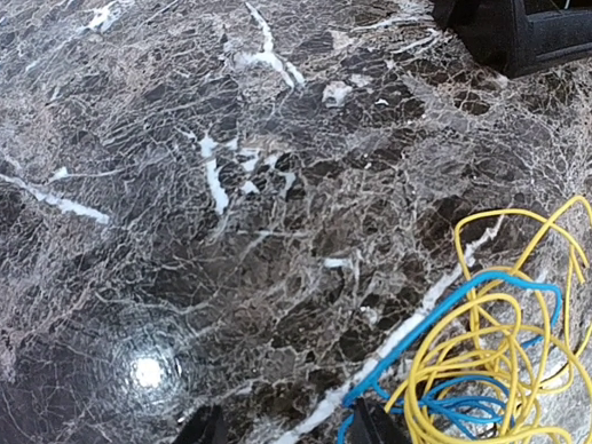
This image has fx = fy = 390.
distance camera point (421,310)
Roughly 15.2cm

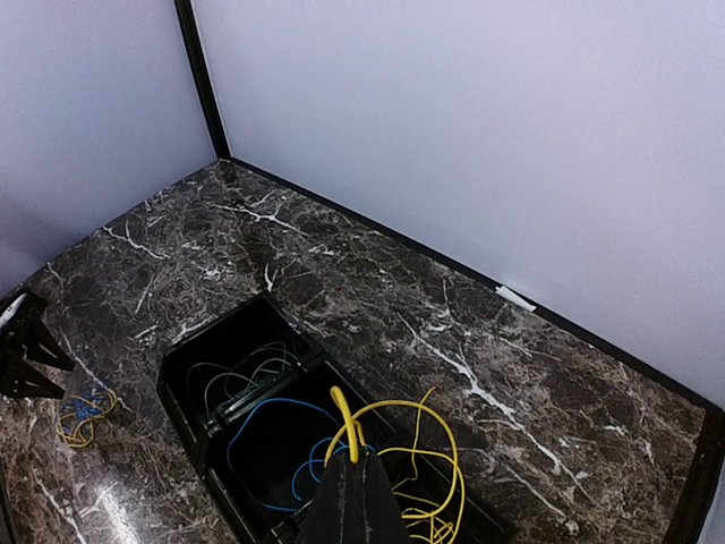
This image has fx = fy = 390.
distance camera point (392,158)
Roughly 56.8cm

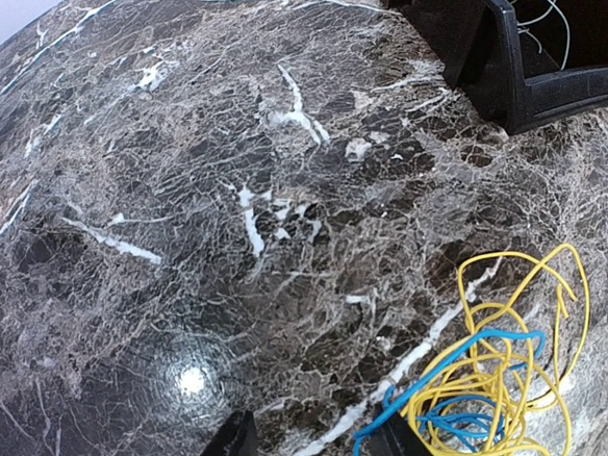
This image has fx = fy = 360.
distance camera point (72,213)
Roughly 19.6cm

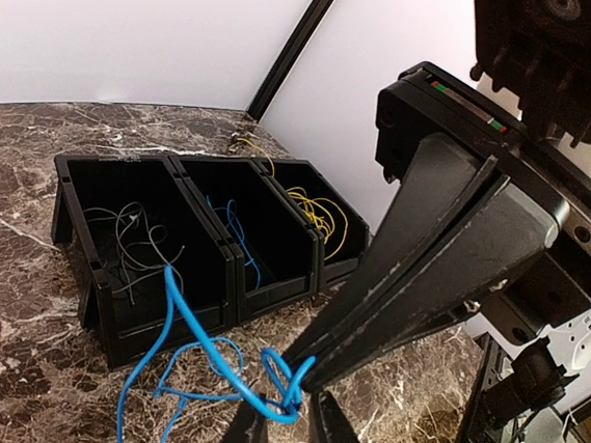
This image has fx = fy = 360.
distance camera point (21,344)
Roughly 20.1cm

